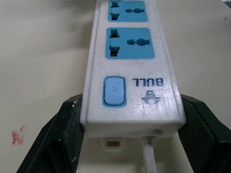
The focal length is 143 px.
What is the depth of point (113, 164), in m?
0.089
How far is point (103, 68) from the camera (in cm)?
8.8
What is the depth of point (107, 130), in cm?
7.8
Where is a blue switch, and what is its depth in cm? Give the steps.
Pixel: (114, 91)
Endpoints: (103, 91), (125, 91)
Size in pixels = 125 - 103 = 22 px
Real size ≈ 1.2 cm
Depth = focal length · real size / size in pixels = 143 · 1.2 / 22 = 7.8 cm
